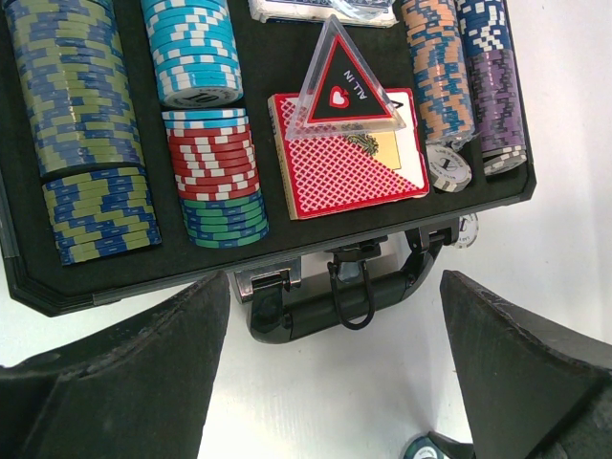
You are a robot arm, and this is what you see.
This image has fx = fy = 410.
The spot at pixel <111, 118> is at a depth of 6.9 inches.
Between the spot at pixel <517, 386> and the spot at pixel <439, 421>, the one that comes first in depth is the spot at pixel <517, 386>.
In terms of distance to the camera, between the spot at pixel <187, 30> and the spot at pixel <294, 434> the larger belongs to the spot at pixel <294, 434>.
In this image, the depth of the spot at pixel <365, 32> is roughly 9.6 inches.
